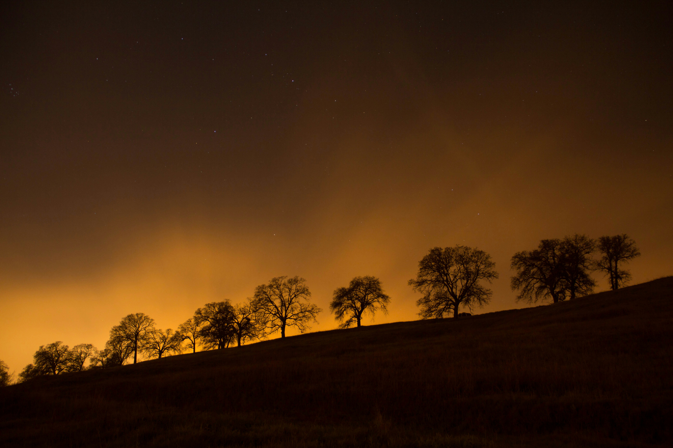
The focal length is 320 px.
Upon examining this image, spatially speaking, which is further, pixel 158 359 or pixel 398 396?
pixel 158 359

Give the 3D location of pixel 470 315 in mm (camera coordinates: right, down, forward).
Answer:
(21151, 14509, 50312)

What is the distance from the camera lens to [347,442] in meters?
7.33

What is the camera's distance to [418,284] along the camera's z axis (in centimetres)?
5544

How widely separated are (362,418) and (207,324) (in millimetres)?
67500

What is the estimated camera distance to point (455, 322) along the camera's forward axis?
4178cm

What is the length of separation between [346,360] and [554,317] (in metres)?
21.1

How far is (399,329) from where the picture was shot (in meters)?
41.1

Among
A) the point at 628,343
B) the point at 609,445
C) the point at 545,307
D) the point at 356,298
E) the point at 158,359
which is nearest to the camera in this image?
the point at 609,445

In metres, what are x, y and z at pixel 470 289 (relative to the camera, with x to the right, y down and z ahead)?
(22.50, 10.96, 53.47)

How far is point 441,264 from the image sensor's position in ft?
182

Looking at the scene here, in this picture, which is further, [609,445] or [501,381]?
[501,381]

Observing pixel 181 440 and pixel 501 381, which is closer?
pixel 181 440

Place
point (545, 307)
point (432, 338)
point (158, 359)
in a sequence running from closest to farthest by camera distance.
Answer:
1. point (432, 338)
2. point (545, 307)
3. point (158, 359)

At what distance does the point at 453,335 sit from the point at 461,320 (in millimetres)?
14584

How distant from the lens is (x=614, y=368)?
1132 cm

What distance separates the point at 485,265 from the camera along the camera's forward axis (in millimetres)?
54656

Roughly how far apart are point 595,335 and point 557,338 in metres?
1.87

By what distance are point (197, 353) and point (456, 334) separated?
38726 mm

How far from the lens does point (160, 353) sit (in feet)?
260

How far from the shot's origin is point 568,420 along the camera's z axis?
8375mm

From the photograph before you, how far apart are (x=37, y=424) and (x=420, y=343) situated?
24.3 m

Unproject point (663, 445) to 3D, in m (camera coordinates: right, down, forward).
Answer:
(6.88, 4.66, 6.68)
